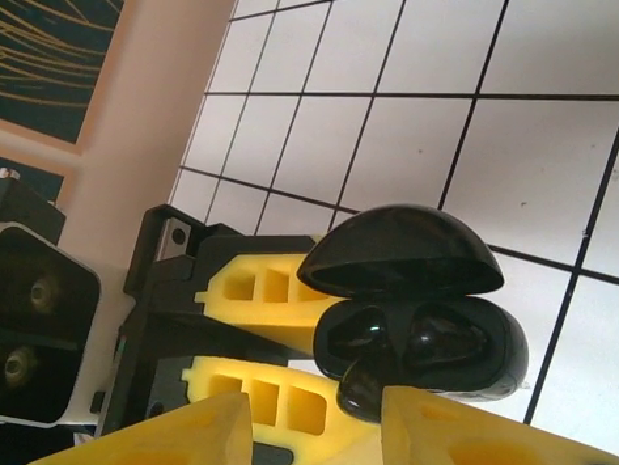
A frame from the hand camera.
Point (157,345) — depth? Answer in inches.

approximately 6.4 inches

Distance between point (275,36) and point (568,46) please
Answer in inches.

approximately 13.4 inches

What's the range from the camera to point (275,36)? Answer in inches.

approximately 22.6 inches

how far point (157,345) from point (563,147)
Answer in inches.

approximately 10.2 inches

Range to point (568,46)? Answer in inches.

approximately 12.5 inches

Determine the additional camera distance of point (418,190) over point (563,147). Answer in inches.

approximately 2.9 inches

